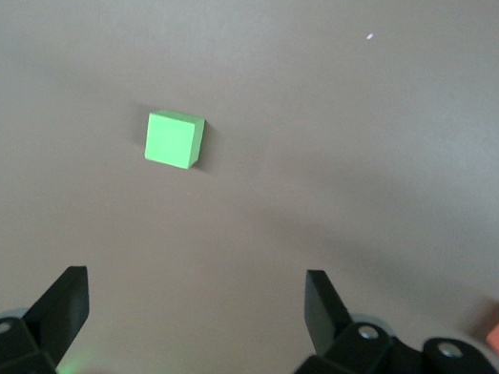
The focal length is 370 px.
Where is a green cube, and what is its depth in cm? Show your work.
Position in the image: (174, 133)
Opposite edges: (147, 134), (200, 144)
Span in pixels = √((200 − 147)² + (144 − 134)²) = 54 px
Actual span ≈ 7.2 cm
Distance = focal length × actual span ÷ span in pixels = 370 × 7.2 ÷ 54 = 49.3 cm
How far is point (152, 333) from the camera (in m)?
0.59
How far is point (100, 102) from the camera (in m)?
0.54
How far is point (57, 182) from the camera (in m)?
0.57
